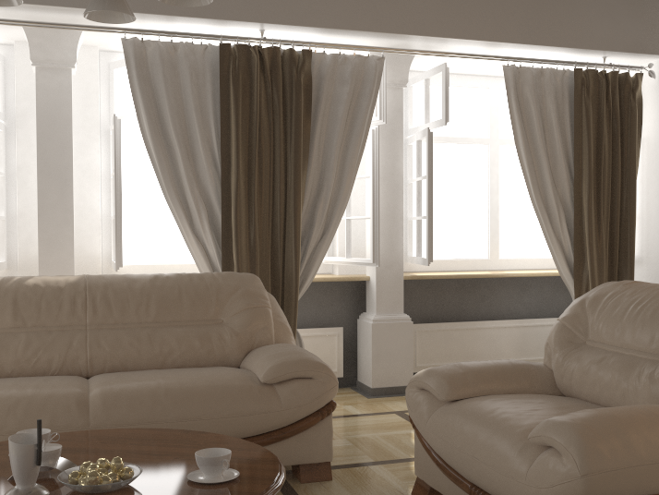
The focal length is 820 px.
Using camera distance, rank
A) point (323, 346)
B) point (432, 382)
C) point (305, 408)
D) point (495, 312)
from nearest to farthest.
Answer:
point (432, 382), point (305, 408), point (323, 346), point (495, 312)

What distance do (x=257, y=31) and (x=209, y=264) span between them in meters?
1.42

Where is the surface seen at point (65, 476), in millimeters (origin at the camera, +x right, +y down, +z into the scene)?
(-740, 642, 2325)

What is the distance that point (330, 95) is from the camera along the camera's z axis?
16.6 ft

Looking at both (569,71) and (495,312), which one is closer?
(569,71)

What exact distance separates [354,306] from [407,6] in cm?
210

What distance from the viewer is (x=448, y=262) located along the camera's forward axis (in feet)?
20.3

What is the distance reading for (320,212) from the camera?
5.00 meters

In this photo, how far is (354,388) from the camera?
5748 mm

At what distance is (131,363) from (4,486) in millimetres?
1540

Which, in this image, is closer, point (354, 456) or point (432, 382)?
point (432, 382)

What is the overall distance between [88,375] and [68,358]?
130mm

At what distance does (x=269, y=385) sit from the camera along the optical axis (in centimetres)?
359

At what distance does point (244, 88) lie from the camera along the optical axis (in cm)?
480

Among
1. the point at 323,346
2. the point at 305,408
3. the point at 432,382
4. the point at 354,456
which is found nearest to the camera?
the point at 432,382

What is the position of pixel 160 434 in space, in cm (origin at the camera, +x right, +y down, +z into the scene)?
(-60, 66, 291)

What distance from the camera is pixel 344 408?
5.12 meters

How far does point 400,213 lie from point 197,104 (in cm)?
158

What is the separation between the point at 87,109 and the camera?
209 inches

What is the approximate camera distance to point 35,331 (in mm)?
3816

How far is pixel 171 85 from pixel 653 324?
304cm

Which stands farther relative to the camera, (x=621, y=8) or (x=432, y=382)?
(x=621, y=8)

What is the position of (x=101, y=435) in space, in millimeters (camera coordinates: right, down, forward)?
(-799, 660, 2905)
